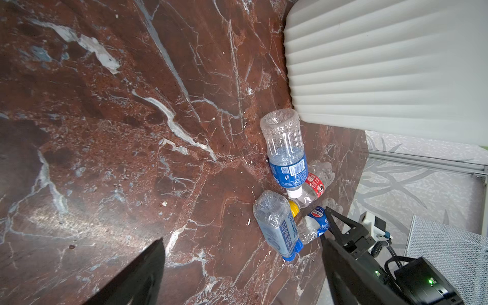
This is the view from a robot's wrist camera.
If a second camera were placed far out along the first camera's view direction, facing back at it, which object would it see as closer, the blue cap at [299, 246] or the blue-labelled bottle at [280, 123]? Answer: The blue cap
Suppose you list the objects from nearest to farthest relative to the camera. Is the blue cap at [299, 246] listed later than the blue-labelled bottle at [280, 123]? Answer: Yes
